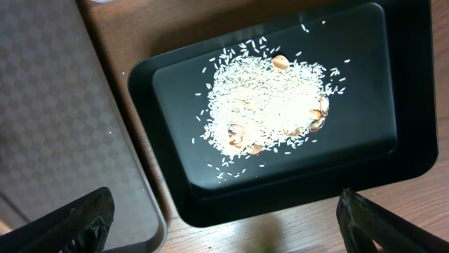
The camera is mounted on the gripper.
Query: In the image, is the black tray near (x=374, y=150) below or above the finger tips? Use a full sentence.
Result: In the image, the black tray near (x=374, y=150) is above the finger tips.
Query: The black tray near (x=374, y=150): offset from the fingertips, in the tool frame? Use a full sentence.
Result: The fingertips will meet the black tray near (x=374, y=150) after a gripper-frame move of 0.175 m to the right, 0.064 m down and 0.155 m forward.
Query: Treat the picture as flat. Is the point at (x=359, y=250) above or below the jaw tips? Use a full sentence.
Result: In the picture, the point at (x=359, y=250) is below the jaw tips.
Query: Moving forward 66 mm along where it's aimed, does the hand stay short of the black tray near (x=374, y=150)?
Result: yes
